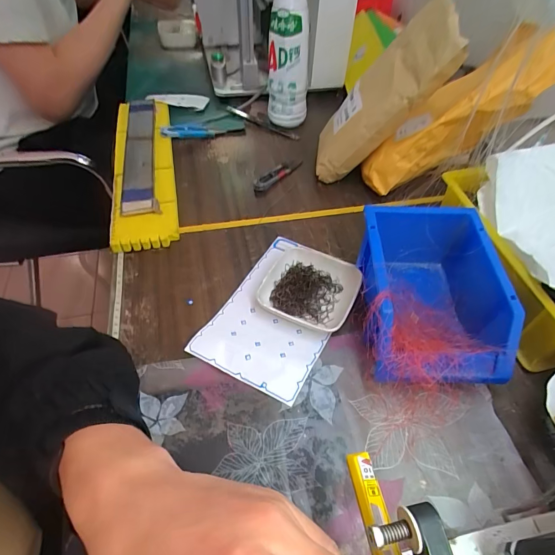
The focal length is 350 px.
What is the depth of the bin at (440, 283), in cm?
35.4
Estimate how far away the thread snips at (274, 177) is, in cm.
52.8
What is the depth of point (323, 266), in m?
0.38
